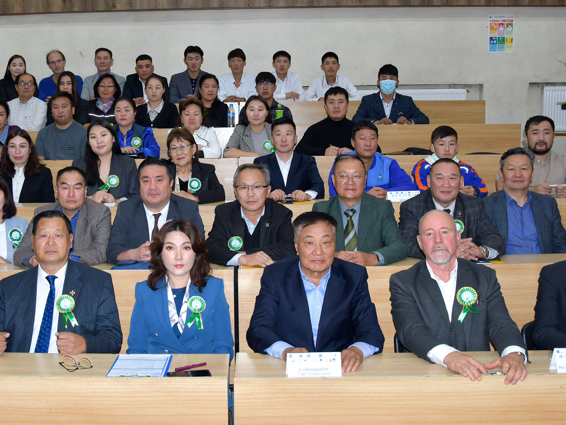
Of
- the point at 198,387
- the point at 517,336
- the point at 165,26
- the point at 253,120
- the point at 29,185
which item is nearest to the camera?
the point at 198,387

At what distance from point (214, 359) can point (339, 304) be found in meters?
0.60

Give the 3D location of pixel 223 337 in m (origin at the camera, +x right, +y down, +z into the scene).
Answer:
(-0.24, 0.51, 2.24)

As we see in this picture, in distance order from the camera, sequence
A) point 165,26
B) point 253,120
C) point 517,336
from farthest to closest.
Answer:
point 165,26
point 253,120
point 517,336

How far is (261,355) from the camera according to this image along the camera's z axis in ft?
6.19

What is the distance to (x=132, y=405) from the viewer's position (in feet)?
5.23

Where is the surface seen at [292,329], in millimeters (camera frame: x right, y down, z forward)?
(35, 461, 2190)

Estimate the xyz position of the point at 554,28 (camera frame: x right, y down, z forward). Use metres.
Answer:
(3.67, -2.49, 7.64)

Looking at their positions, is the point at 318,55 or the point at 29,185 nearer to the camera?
the point at 29,185

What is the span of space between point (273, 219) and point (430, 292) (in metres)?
1.17

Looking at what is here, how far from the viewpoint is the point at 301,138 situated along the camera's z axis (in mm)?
5428

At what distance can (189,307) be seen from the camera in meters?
2.17

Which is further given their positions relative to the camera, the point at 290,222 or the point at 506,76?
the point at 506,76

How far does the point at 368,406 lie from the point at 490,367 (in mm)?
402

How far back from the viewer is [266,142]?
4.45 m

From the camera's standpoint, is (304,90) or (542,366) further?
(304,90)

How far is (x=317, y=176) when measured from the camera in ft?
13.6

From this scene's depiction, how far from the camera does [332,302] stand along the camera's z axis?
2.20 metres

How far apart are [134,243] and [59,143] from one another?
2109 mm

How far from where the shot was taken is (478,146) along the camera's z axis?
547 cm

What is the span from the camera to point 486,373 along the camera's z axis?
1.68 meters

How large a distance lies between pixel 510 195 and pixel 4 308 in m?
2.81

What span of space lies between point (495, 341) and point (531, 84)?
22.0 ft
